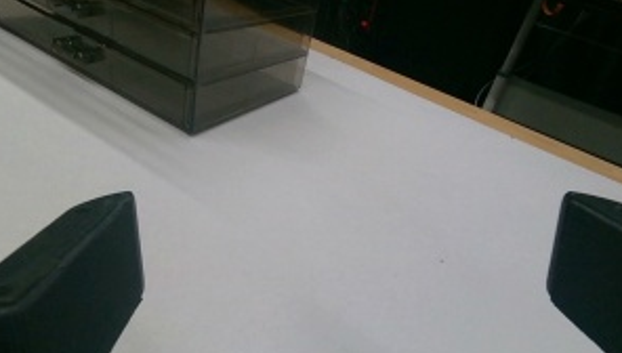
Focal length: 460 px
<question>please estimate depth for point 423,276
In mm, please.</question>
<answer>238 mm</answer>
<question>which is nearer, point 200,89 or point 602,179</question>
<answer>Point 200,89</answer>
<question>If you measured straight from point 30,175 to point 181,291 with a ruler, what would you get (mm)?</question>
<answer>112 mm</answer>
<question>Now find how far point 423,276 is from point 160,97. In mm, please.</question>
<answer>202 mm</answer>
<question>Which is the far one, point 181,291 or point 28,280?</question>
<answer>Point 181,291</answer>
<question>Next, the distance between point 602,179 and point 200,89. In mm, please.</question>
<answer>337 mm</answer>
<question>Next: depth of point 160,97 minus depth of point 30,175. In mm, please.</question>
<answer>69 mm</answer>
